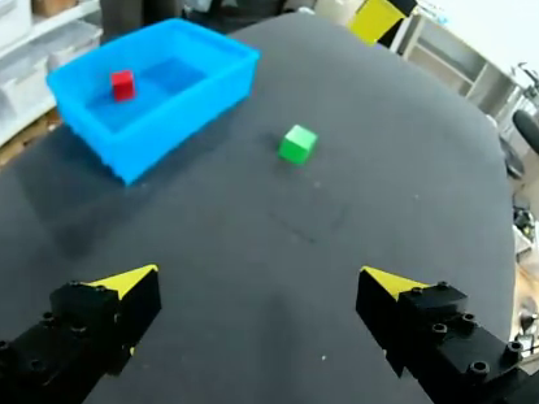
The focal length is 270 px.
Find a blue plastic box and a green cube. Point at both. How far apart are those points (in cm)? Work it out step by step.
Blue plastic box: at (192, 72), depth ≈ 39.7 cm
Green cube: at (300, 140), depth ≈ 30.7 cm
Difference in the image plane ≈ 19.1 cm
Depth difference = 39.7 - 30.7 = 9.0 cm
Distance = sqrt(difference in the image plane^2 + depth difference^2) = sqrt(19.1^2 + 9.0^2) = 21.1 cm
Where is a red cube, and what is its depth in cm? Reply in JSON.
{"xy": [121, 79], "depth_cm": 31.2}
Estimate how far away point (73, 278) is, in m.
0.184
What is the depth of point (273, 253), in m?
0.244
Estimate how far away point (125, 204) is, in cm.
24.3
